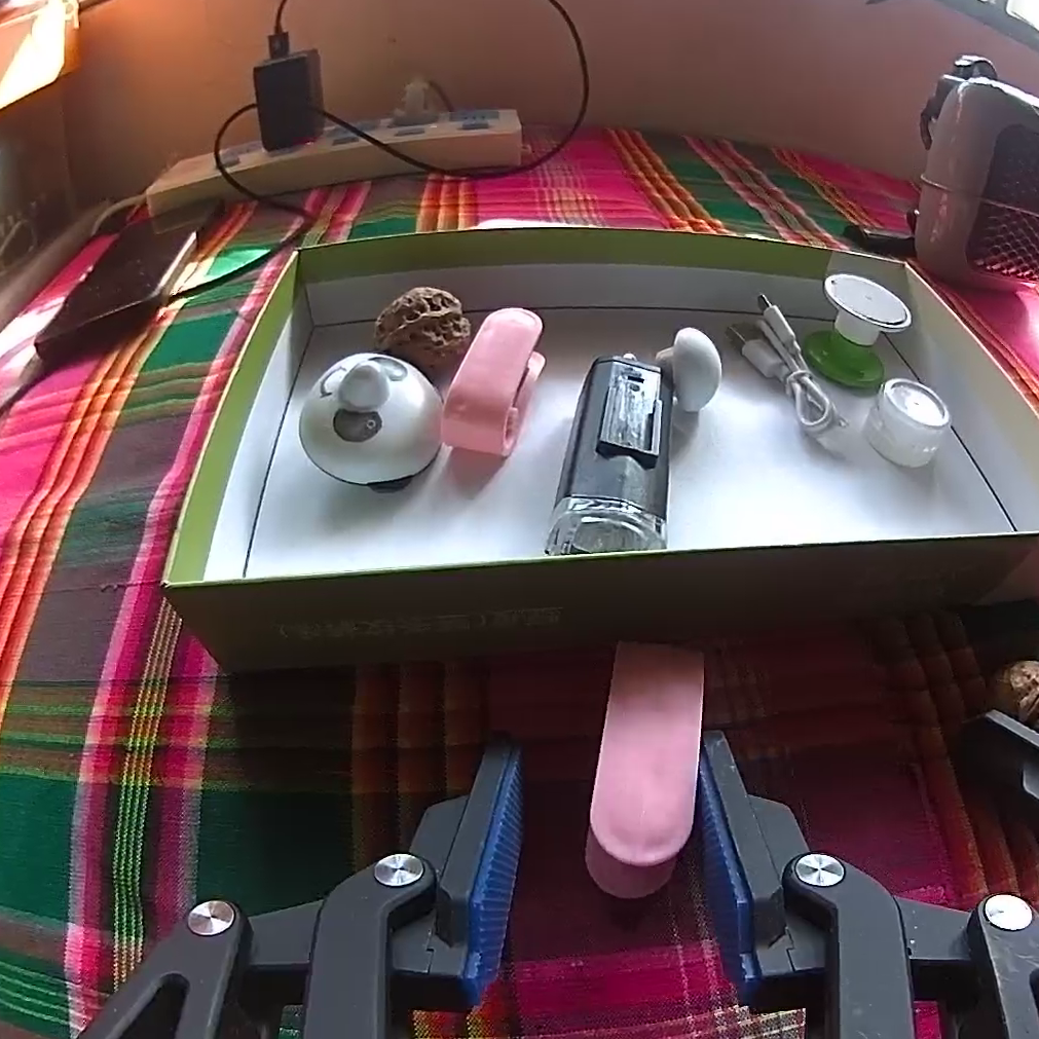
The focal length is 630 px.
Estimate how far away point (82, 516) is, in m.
0.15
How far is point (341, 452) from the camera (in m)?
0.15
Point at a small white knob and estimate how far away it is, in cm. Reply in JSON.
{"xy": [697, 367], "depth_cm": 17.8}
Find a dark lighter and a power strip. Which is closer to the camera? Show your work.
Dark lighter: pixel (616, 456), depth ≈ 14.9 cm
Power strip: pixel (360, 152), depth ≈ 30.1 cm
Compare the depths: 14.9 < 30.1
Closer: dark lighter
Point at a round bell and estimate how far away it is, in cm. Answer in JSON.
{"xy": [368, 419], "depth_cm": 15.5}
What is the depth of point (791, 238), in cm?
30.3
